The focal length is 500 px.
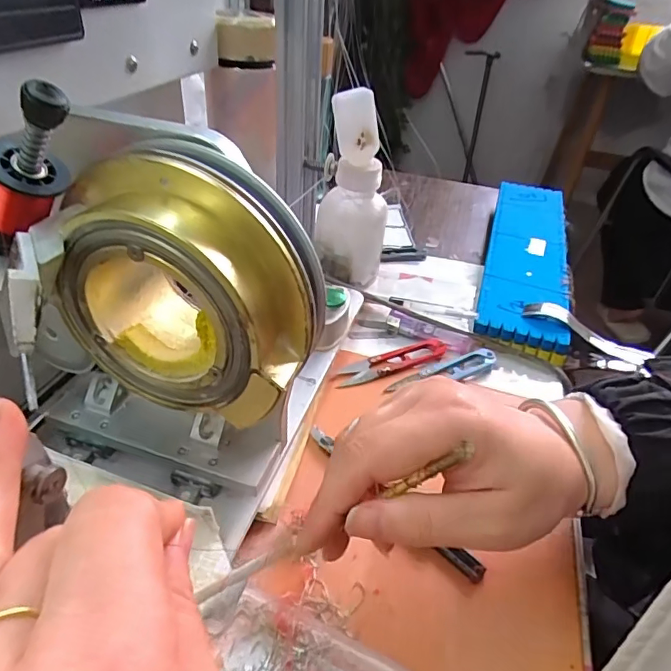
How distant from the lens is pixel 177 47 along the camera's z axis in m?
0.330

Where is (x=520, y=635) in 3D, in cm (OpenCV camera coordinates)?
(9.5, 15.3, 25.5)

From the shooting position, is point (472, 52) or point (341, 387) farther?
point (472, 52)

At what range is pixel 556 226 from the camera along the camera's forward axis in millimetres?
592

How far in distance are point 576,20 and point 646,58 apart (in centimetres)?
67.1

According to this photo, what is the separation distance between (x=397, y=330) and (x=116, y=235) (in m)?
0.300

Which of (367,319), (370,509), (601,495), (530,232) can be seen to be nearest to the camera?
(370,509)

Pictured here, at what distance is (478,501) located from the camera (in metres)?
0.199

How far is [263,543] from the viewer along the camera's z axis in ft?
0.934

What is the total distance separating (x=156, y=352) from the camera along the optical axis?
223 millimetres

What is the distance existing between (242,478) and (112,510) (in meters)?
0.159

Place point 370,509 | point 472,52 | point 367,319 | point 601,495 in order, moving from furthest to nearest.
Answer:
1. point 472,52
2. point 367,319
3. point 601,495
4. point 370,509

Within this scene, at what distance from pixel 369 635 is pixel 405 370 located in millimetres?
200

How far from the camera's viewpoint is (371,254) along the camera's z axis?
18.83 inches

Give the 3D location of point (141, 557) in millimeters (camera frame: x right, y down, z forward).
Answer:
(-43, 49, 111)

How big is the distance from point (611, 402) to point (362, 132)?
281 mm

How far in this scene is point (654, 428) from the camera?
23.6 cm

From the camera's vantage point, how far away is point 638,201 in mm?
1306

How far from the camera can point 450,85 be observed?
1623 mm

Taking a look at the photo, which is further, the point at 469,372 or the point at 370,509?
the point at 469,372

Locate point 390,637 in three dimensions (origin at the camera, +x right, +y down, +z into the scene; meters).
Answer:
(0.028, 0.152, 0.252)

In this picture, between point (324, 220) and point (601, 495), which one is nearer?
point (601, 495)

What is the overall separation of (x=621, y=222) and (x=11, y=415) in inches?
60.83
